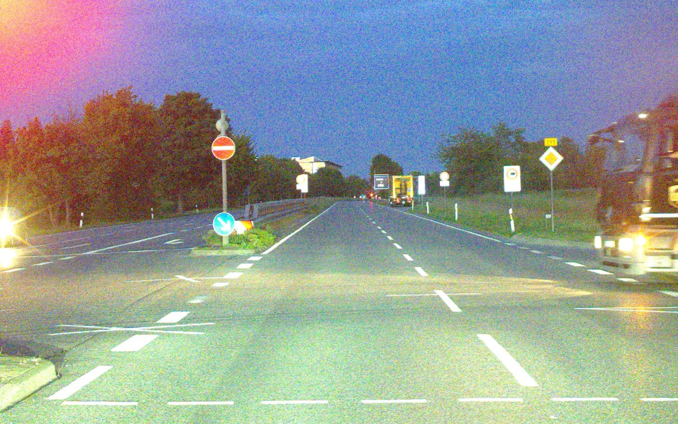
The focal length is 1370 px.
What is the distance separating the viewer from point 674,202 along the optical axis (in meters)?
21.7

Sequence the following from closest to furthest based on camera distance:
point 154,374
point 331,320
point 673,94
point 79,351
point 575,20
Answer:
point 154,374, point 79,351, point 331,320, point 673,94, point 575,20

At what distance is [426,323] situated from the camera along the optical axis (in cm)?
1627

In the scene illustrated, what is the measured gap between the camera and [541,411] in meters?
9.68

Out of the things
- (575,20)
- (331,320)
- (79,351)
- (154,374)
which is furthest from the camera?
(575,20)

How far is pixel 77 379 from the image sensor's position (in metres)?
11.4

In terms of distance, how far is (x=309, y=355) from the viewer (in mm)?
13076

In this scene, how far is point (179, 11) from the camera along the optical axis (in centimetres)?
3463

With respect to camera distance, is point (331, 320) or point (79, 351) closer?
point (79, 351)

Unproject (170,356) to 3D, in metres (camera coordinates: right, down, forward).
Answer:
(-1.61, 1.37, 13.14)

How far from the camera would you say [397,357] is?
12.9 metres

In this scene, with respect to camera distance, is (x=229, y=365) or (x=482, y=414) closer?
(x=482, y=414)

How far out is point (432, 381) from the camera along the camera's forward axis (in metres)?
11.2

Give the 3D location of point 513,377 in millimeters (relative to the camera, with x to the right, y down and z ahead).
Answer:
(1457, 1371, 11414)

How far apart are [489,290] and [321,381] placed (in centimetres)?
1111

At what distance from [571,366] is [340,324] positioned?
4504 mm

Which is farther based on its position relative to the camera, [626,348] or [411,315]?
[411,315]

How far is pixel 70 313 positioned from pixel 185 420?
29.5 feet

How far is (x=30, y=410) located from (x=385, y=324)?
7.10m

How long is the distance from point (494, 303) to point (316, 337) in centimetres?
542

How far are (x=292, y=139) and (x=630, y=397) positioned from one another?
83.3 feet

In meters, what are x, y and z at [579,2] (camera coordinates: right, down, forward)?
(7.96, -6.88, 45.32)

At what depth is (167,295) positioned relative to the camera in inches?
814
